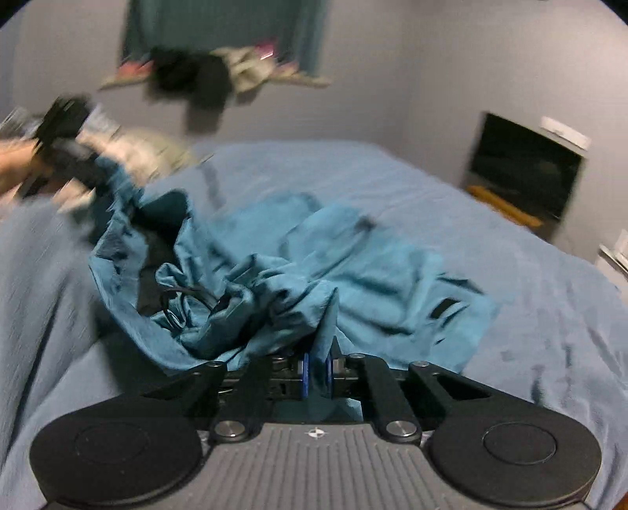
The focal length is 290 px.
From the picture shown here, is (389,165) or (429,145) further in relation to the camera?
(429,145)

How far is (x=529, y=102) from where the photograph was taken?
1.45m

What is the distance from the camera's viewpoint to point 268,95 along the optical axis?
6.675 feet

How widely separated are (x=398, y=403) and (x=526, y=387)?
1.537ft

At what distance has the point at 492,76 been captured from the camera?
161.5 centimetres

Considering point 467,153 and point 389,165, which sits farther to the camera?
point 467,153

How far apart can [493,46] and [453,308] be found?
2.38m

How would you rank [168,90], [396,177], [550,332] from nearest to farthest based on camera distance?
[550,332], [396,177], [168,90]

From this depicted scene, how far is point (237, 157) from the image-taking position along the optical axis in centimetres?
85.9

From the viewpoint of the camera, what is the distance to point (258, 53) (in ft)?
6.06

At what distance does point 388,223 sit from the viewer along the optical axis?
2.345 ft

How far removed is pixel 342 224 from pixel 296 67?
2187 mm

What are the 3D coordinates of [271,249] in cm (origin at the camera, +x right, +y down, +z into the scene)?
(-9.2, -2.8, 54.6)

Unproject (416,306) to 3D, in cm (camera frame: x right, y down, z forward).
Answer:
(16.3, 7.2, 46.7)

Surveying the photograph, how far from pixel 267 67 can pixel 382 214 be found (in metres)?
1.81

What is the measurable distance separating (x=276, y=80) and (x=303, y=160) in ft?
4.99

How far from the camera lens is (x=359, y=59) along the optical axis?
2.20 metres

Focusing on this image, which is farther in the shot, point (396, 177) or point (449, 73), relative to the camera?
point (449, 73)

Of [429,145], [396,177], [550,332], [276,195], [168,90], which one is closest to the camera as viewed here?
[550,332]

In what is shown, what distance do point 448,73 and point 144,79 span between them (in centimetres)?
244.9

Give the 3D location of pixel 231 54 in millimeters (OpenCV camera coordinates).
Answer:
(-653, -1559, 1655)

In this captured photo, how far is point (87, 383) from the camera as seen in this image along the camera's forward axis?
0.16 m

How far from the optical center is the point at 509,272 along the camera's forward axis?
631 mm
